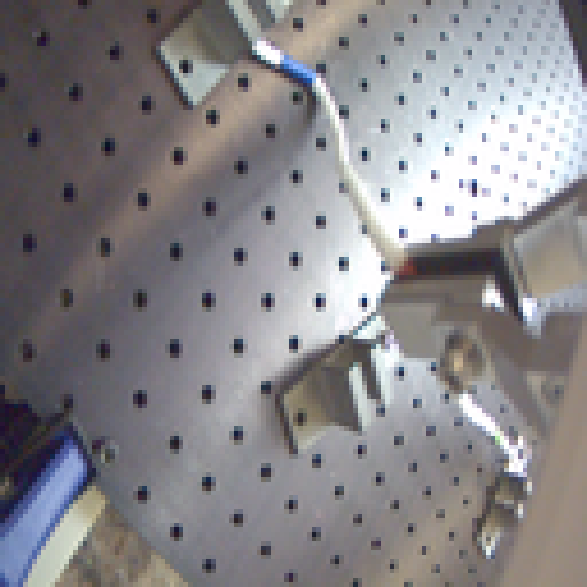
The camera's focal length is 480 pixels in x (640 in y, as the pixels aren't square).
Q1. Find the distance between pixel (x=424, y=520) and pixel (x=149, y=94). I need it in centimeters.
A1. 28.6

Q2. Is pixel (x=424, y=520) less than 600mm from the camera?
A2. yes

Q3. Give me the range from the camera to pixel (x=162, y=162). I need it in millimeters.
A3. 220

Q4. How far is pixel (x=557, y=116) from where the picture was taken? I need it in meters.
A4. 0.479

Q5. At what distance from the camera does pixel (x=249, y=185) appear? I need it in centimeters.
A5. 24.8

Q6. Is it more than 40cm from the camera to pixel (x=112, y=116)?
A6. no

